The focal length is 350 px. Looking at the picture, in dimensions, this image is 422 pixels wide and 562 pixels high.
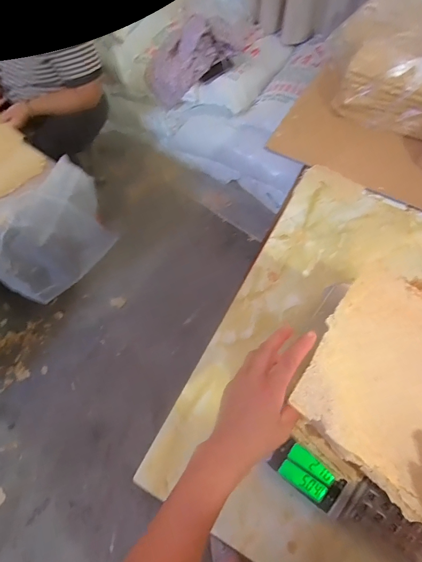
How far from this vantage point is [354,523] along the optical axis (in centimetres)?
50.8

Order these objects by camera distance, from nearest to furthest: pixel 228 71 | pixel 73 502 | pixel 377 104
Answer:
pixel 377 104 → pixel 73 502 → pixel 228 71

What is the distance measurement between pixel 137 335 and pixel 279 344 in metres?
1.138

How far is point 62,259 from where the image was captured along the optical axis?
1.184 m

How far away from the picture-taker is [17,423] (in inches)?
48.98

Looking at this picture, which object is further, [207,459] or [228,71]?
[228,71]

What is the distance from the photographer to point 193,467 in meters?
0.361

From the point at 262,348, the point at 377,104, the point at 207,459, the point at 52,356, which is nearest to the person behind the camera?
the point at 207,459

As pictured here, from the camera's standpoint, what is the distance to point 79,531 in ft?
3.610

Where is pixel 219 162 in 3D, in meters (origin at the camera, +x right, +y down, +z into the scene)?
(0.045, -0.603, 1.761)

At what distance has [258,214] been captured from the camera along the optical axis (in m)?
1.730

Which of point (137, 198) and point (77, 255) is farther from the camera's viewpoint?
point (137, 198)

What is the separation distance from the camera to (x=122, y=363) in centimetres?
133.6

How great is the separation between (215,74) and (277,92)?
0.299 metres

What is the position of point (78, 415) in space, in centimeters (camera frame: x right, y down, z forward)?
(-48.4, 49.0, 126.0)

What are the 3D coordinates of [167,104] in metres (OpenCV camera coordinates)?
(-0.205, -0.841, 1.647)

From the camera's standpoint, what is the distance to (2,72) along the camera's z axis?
1.327 metres

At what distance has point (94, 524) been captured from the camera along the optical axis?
1102 millimetres

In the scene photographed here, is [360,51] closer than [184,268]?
Yes

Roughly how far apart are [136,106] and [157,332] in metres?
1.097

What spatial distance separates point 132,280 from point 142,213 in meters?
0.341

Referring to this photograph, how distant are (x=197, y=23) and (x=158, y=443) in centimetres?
170.1

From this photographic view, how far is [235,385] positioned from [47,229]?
3.013ft
